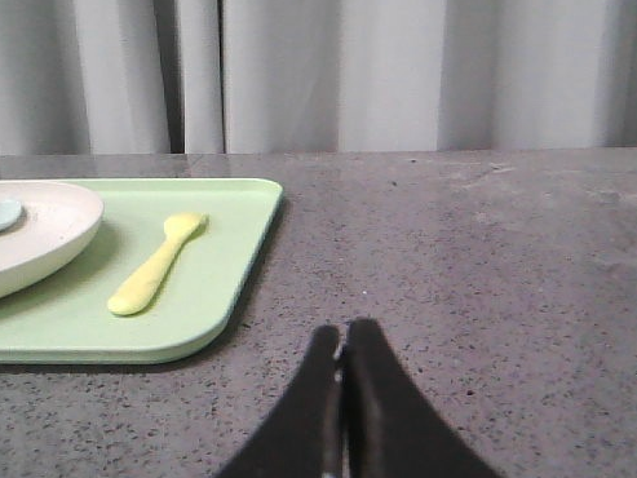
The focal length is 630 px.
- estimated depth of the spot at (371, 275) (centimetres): 39.5
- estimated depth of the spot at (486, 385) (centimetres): 29.0
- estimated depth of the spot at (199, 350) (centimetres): 32.7
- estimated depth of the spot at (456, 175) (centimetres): 57.3
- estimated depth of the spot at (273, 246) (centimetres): 44.3
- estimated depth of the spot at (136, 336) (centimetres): 33.8
